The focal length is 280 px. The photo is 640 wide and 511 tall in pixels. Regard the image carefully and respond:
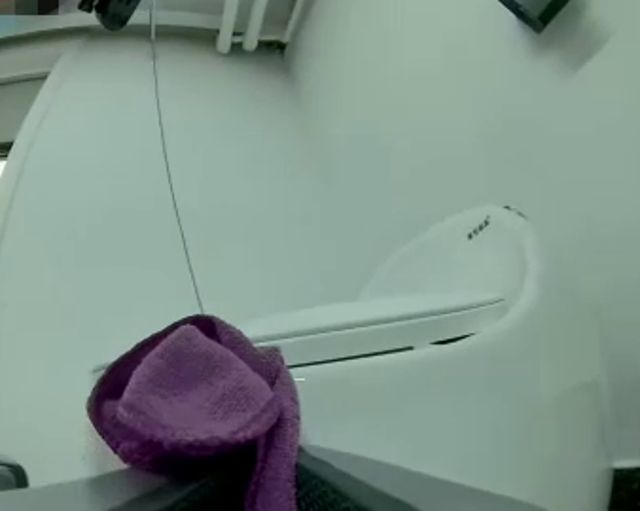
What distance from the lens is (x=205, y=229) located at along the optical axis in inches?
42.68

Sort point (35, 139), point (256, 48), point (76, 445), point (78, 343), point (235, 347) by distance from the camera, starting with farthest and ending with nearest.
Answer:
point (256, 48)
point (35, 139)
point (78, 343)
point (76, 445)
point (235, 347)

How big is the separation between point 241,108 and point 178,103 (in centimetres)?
35.4

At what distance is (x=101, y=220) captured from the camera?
91.6 cm

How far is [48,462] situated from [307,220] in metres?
1.37

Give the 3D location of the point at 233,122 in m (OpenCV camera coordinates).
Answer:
(-0.445, -0.742, 1.466)

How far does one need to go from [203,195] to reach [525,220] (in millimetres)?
1126

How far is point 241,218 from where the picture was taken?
1.18m

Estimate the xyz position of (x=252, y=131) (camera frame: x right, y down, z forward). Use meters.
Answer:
(-0.344, -0.682, 1.485)

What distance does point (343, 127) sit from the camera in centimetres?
135.2

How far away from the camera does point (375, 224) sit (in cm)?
114.9

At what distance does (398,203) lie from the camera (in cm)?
104.2

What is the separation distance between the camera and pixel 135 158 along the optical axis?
43.88 inches

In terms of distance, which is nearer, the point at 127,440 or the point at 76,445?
the point at 127,440

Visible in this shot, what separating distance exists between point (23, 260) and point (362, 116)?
1486mm

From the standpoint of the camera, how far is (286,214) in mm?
1292

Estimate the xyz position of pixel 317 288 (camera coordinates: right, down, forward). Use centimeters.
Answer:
(-1.0, 13.5, 117.2)

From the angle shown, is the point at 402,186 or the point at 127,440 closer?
the point at 127,440

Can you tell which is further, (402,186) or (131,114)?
(131,114)

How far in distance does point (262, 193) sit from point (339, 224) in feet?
1.28

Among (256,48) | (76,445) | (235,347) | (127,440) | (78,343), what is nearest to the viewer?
(127,440)

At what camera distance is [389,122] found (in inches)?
42.50

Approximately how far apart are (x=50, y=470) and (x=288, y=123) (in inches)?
76.27
